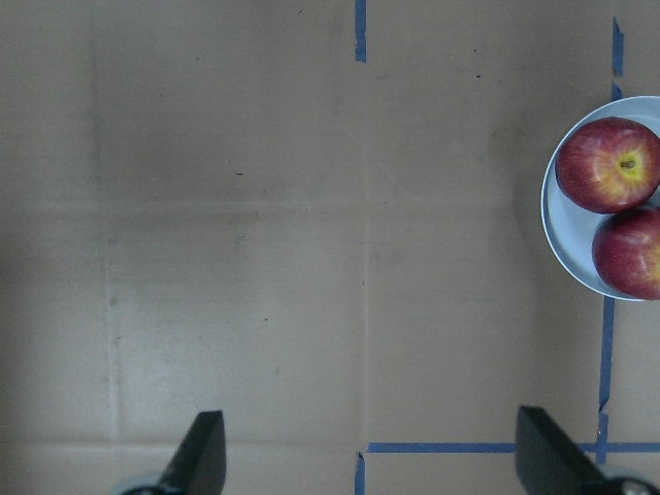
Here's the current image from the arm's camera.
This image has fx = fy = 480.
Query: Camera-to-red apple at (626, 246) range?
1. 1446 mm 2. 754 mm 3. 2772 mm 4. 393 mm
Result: 4.
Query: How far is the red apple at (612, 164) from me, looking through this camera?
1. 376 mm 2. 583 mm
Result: 1.
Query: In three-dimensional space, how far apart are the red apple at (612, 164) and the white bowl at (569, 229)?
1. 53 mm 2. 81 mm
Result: 2.
